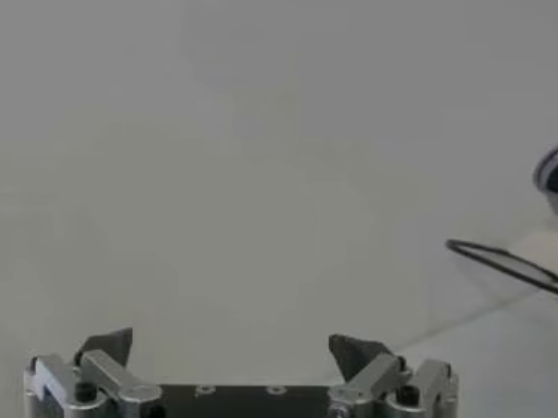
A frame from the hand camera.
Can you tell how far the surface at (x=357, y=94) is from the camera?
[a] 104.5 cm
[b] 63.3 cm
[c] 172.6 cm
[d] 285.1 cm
[b] 63.3 cm

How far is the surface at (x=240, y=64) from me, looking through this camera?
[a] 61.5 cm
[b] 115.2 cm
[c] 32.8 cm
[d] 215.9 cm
[a] 61.5 cm

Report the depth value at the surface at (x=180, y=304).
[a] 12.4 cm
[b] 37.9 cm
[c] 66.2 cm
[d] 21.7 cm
[c] 66.2 cm

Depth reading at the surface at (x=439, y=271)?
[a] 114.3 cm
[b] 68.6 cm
[b] 68.6 cm

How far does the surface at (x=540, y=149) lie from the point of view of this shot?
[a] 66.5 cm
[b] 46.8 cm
[a] 66.5 cm

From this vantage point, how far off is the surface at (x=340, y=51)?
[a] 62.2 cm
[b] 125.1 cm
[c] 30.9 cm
[a] 62.2 cm

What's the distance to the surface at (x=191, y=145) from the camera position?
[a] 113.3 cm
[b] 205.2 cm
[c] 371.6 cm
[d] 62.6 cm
[d] 62.6 cm

